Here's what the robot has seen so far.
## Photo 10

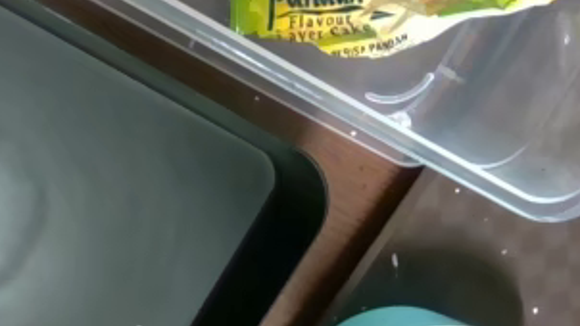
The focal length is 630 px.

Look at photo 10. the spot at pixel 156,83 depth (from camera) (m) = 0.259
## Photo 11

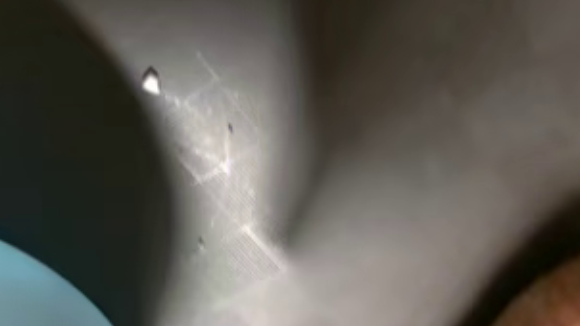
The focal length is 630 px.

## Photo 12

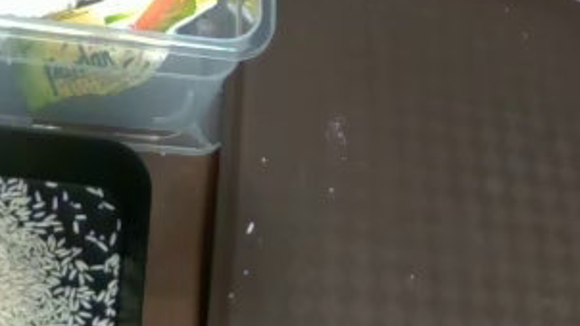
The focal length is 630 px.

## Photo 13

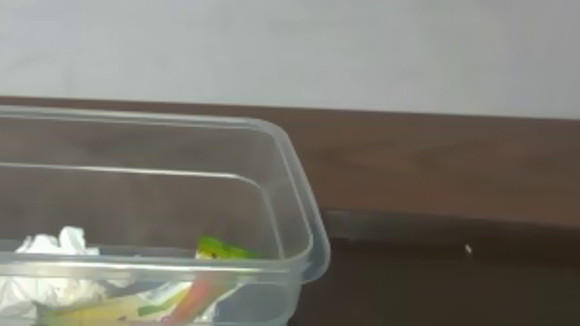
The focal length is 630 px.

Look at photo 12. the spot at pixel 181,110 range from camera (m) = 0.326
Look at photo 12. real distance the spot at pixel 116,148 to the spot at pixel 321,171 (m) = 0.128
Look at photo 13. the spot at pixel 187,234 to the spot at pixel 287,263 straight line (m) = 0.146
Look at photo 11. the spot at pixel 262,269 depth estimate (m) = 0.111
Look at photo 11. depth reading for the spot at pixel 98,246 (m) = 0.104
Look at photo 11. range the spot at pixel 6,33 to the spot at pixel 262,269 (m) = 0.058
